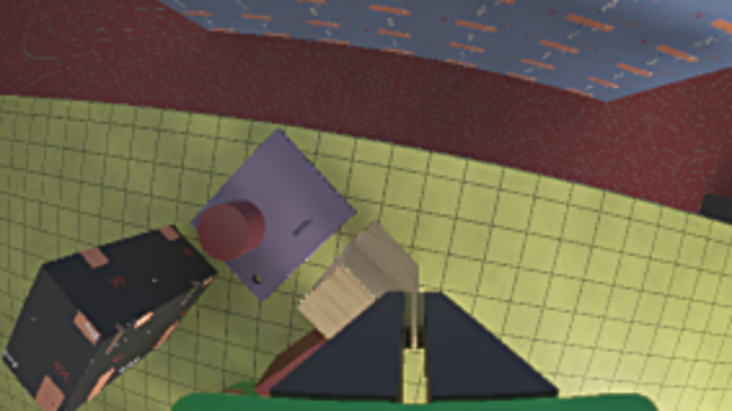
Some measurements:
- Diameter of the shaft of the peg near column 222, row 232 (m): 0.049 metres
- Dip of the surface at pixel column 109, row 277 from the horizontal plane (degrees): 90°
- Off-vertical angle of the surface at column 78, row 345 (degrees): 90°
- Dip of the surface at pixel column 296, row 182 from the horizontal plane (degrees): 0°
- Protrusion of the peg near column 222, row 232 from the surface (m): 0.045 metres
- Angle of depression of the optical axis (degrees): 82°
